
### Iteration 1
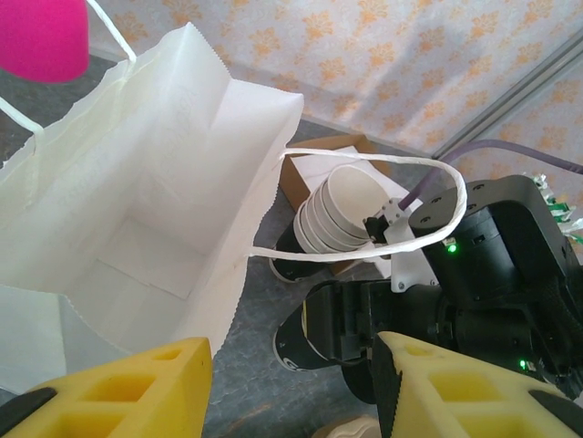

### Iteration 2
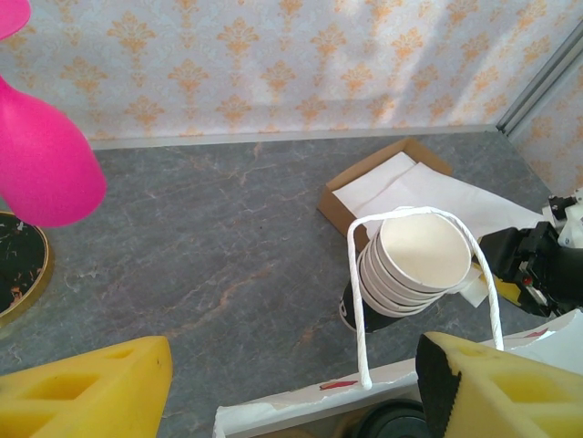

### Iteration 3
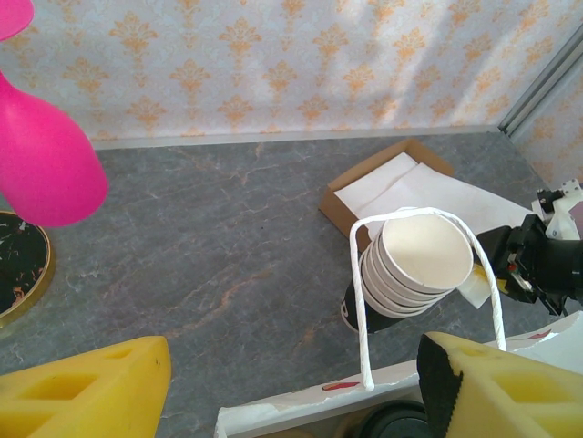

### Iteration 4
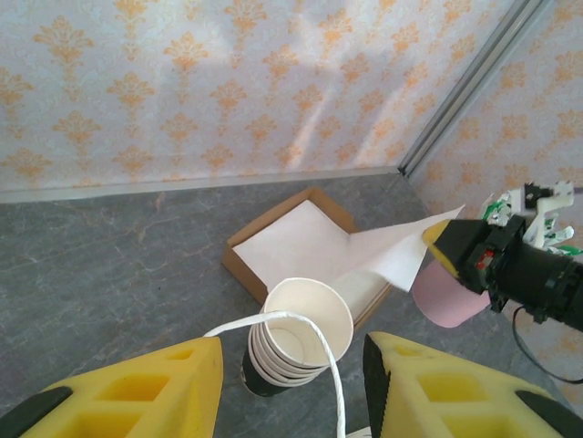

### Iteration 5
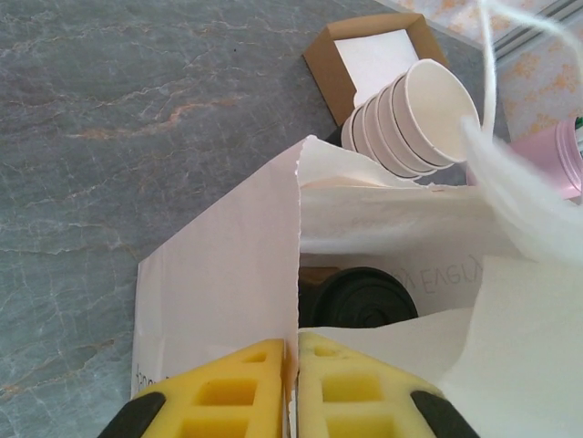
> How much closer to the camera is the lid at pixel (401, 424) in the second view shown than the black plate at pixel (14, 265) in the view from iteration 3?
0.138 m.
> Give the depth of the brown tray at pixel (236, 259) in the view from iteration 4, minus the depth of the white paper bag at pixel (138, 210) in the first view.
0.085 m.
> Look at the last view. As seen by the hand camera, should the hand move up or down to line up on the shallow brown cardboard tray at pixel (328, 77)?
Up.
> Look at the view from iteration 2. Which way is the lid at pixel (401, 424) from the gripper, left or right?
Right.
